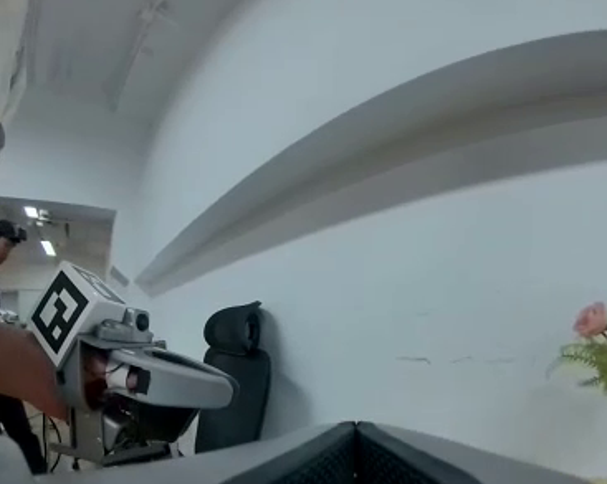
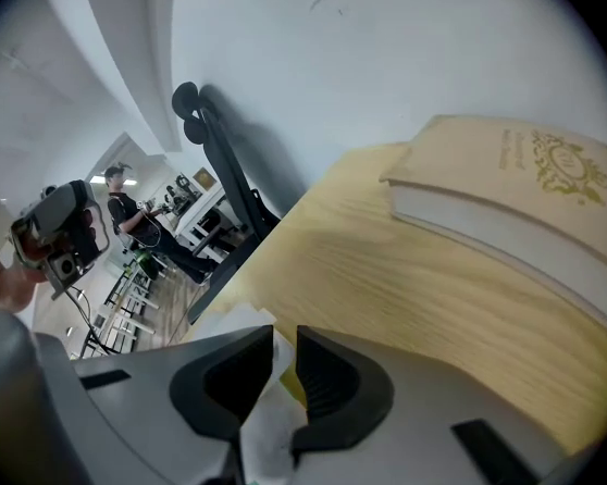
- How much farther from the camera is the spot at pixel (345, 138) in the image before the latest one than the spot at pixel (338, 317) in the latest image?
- 0.446 m
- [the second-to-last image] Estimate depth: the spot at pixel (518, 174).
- 0.372 m
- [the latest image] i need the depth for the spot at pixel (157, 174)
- 3.521 m
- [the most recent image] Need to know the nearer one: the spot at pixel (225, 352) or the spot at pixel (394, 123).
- the spot at pixel (225, 352)
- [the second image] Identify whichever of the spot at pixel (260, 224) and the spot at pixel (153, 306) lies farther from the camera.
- the spot at pixel (153, 306)
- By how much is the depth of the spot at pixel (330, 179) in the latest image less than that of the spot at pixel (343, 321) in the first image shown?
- 0.315 m
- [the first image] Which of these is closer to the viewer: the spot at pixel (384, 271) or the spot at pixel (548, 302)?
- the spot at pixel (548, 302)
